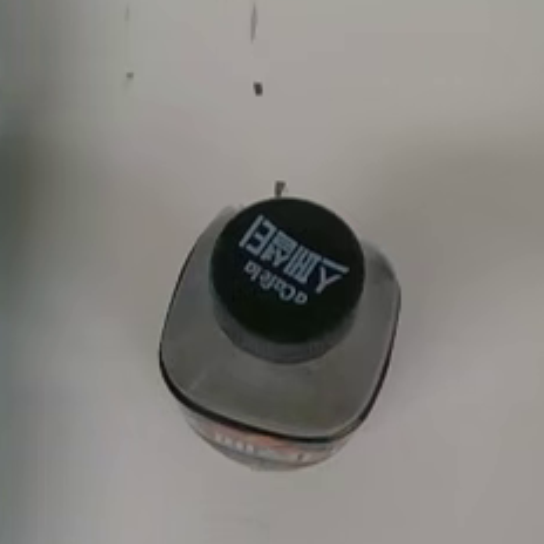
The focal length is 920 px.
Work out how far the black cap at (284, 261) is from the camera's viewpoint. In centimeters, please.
Roughly 22.1 centimeters from the viewpoint.
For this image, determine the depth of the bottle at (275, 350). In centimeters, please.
It's 22.1 centimeters away.
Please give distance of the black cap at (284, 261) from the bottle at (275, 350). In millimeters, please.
About 22 millimeters.
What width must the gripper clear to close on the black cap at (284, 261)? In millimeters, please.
About 36 millimeters, judging by the image.
